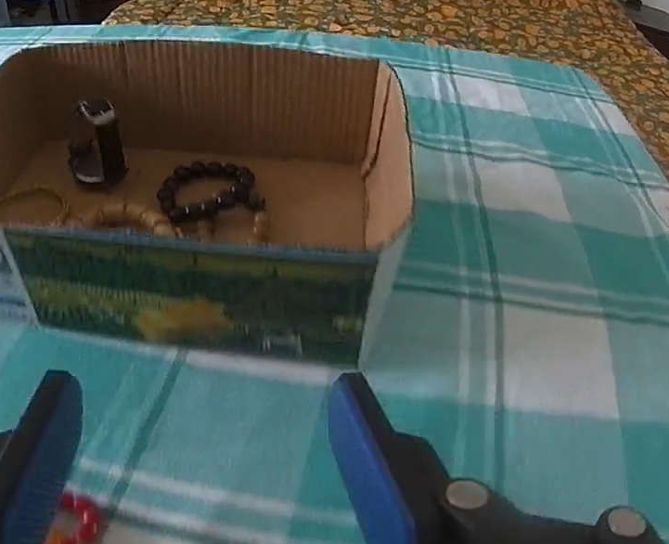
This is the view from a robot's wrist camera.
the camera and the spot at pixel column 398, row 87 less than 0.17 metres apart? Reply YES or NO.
NO
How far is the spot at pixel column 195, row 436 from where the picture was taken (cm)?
27 centimetres
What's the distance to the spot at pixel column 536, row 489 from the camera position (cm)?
26 centimetres
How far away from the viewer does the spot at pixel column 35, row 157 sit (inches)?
16 inches
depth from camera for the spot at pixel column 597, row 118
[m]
0.57 metres
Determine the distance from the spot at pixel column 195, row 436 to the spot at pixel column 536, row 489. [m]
0.18 metres
